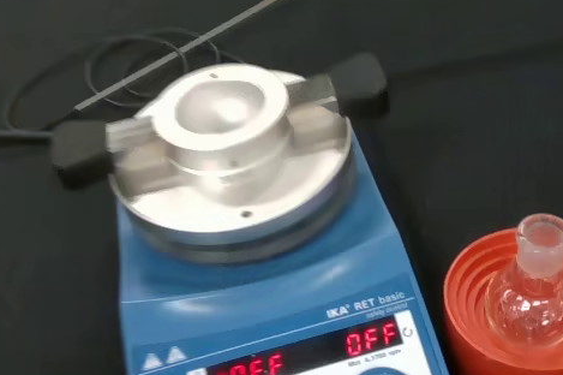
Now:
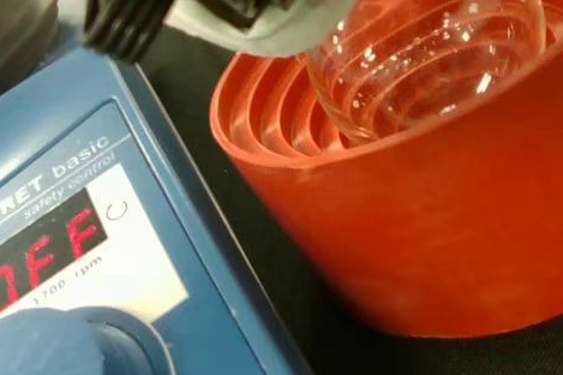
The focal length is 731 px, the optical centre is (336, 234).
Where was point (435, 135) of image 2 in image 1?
[537, 371]
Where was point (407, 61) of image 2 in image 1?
[526, 314]
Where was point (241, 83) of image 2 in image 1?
[452, 278]
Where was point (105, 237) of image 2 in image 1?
[402, 342]
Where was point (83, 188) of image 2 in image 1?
[393, 314]
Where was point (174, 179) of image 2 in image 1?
[432, 329]
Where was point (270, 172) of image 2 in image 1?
[472, 347]
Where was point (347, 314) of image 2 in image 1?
out of view
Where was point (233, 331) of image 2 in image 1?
out of view
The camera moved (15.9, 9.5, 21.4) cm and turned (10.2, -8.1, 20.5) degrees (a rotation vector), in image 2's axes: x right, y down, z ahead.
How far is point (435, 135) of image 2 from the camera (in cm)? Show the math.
In image 1: (537, 371)
Lens distortion: small
Corrected for the turn = (537, 371) rotated by (-10.2, 8.1, -20.5) degrees = (727, 412)
Disparity in x = 727 - 435 = 292 px
Pixels from centre = 727 - 336 = 391 px
Depth = (focal length * move right - pixels from centre * move ahead) / disparity = (731 * 15.9 - 391 * 21.4) / 292 = (11622.9 - 8367.4) / 292 = 3255.5 / 292 = 11.1 cm
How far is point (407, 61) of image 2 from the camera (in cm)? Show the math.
In image 1: (526, 314)
Lens distortion: small
Corrected for the turn = (526, 314) rotated by (-10.2, 8.1, -20.5) degrees = (688, 357)
Disparity in y = 357 - 61 = 296 px
Pixels from centre = 357 - 234 = 123 px
Depth = (focal length * move down - pixels from centre * move ahead) / disparity = (731 * 9.5 - 123 * 21.4) / 296 = (6944.5 - 2632.2) / 296 = 4312.3 / 296 = 14.6 cm
